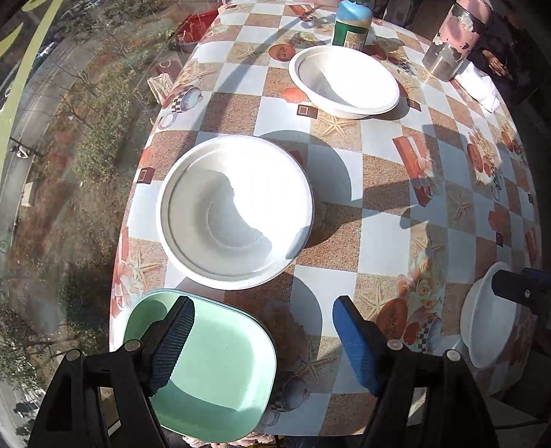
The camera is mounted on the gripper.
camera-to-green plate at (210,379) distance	0.19 meters
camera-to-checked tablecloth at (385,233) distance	0.23 meters
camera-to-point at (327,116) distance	0.26 meters
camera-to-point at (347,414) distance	0.18 meters
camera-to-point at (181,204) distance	0.21 meters
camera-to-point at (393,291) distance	0.22 meters
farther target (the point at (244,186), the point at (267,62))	the point at (267,62)
